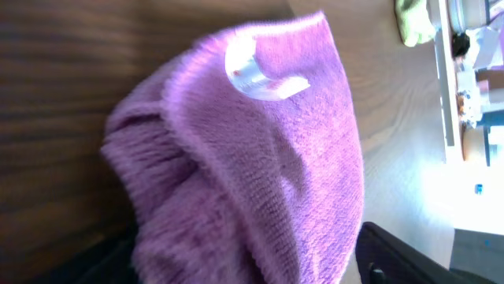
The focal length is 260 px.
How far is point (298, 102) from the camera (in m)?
0.108
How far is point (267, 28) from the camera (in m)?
0.118
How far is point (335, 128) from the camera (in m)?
0.136
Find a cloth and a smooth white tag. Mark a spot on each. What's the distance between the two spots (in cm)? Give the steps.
Cloth: at (237, 166), depth ≈ 7.4 cm
Smooth white tag: at (261, 87), depth ≈ 9.7 cm
Gap in the image plane ≈ 2.8 cm
Depth gap = 9.7 − 7.4 = 2.3 cm
Straight-line distance = √(gap in the image plane² + depth gap²) = √(2.8² + 2.3²) = 3.6 cm
